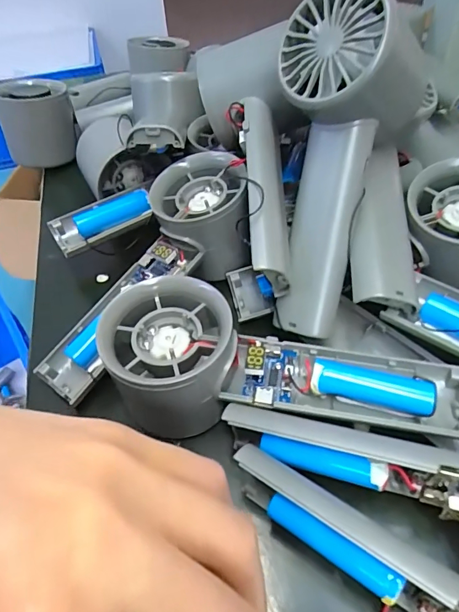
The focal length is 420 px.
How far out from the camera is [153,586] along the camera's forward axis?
0.096 m

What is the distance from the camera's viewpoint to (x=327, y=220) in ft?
0.680

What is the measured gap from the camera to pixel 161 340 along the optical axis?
7.35 inches

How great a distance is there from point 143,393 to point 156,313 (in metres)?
0.042

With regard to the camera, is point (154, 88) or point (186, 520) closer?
point (186, 520)

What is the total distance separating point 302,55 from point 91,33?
1832 millimetres

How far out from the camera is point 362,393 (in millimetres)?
180

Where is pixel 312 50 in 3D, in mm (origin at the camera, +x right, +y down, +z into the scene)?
(37, -115, 190)

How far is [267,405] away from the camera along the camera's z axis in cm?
17.9

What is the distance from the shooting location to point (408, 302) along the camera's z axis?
19.4 cm

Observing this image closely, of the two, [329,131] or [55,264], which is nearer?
[329,131]

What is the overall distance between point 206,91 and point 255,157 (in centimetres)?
7.0

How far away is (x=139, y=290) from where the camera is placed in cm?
19.7

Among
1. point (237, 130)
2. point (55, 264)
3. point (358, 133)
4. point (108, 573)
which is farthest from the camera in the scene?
point (55, 264)

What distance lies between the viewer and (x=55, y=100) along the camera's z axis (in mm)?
332

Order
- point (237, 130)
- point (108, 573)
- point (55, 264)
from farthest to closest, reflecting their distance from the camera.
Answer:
1. point (55, 264)
2. point (237, 130)
3. point (108, 573)

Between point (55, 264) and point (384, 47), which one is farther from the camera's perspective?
point (55, 264)

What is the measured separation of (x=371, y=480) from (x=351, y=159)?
0.144 m

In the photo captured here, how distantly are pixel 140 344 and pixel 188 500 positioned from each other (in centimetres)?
8.3

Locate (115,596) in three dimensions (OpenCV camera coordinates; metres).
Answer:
(-0.025, 0.064, 0.093)

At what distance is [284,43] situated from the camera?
0.196 m

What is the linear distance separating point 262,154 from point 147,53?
23.2cm

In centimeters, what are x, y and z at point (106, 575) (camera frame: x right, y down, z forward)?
(-2.7, 6.0, 9.4)
